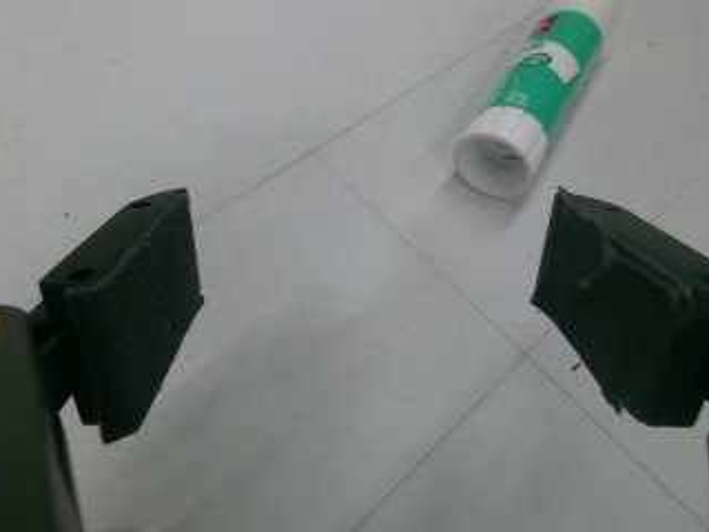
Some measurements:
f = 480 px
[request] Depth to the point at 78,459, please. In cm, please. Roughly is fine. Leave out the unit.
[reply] 11
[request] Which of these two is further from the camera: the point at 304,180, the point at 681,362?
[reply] point at 304,180
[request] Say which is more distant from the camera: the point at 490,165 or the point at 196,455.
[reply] point at 490,165
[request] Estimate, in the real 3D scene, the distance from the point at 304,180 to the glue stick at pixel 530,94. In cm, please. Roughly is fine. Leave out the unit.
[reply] 7
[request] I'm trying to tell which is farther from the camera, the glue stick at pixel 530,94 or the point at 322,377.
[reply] glue stick at pixel 530,94
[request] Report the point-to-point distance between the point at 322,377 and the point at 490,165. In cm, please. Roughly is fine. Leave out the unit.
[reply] 8
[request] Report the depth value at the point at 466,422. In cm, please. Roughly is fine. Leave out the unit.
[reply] 13
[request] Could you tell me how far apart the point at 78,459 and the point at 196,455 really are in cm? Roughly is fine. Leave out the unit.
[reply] 3
